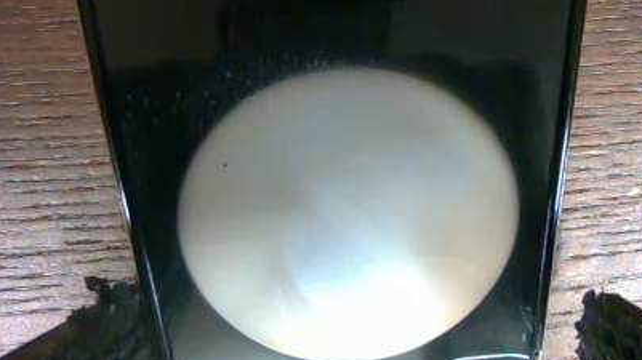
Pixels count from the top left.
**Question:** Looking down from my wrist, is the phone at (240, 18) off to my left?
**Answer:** Yes.

